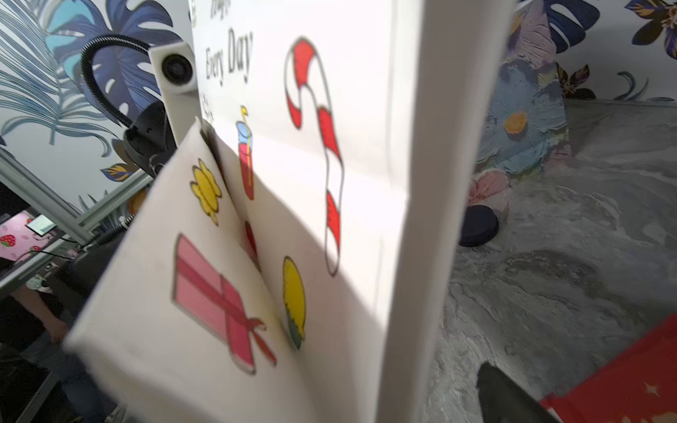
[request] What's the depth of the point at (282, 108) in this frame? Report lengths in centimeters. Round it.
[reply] 7
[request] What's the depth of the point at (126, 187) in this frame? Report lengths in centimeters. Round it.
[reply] 63
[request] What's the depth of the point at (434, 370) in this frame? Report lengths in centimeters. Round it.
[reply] 40
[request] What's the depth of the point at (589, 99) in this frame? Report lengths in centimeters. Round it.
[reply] 65
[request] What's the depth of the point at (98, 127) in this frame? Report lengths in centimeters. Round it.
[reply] 60
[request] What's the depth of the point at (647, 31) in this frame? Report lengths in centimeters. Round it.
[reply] 50
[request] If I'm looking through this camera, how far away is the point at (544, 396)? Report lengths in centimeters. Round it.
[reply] 31
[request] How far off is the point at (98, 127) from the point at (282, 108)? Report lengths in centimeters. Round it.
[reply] 72
